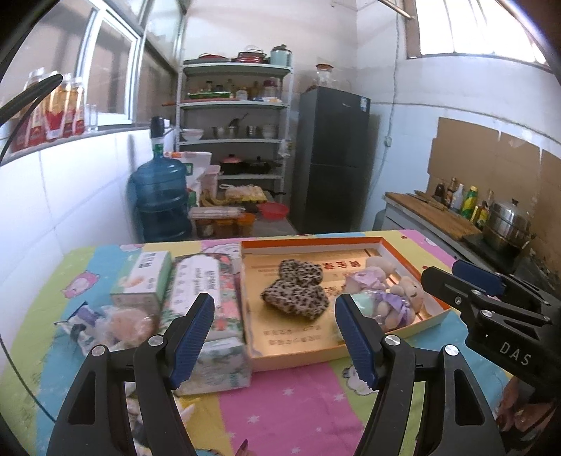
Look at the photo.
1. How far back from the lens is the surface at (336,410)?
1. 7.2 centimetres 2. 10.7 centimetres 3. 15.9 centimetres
3
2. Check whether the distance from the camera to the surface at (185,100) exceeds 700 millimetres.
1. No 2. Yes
2
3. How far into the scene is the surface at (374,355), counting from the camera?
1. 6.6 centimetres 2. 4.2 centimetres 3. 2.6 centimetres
1
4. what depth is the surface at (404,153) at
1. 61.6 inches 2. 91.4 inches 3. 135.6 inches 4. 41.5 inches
1
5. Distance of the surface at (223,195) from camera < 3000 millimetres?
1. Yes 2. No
1
